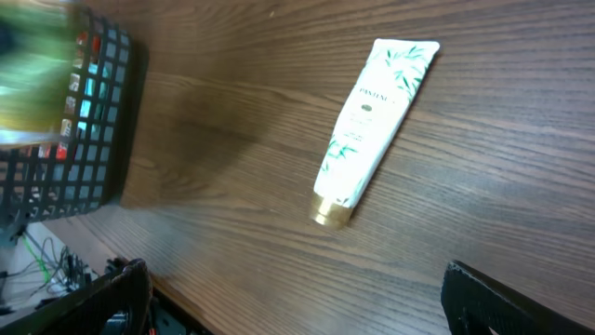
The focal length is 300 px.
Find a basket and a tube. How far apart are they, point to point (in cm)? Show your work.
Basket: pixel (57, 176), depth ≈ 48.0 cm
Tube: pixel (400, 60), depth ≈ 31.2 cm
Gap across the image ≈ 50.8 cm
Depth gap = 48.0 - 31.2 = 16.8 cm
Total distance = √(gap across the image² + depth gap²) = √(50.8² + 16.8²) = 53.5 cm
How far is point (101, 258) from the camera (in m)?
0.617
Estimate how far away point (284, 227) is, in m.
0.393
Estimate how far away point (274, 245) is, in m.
0.398
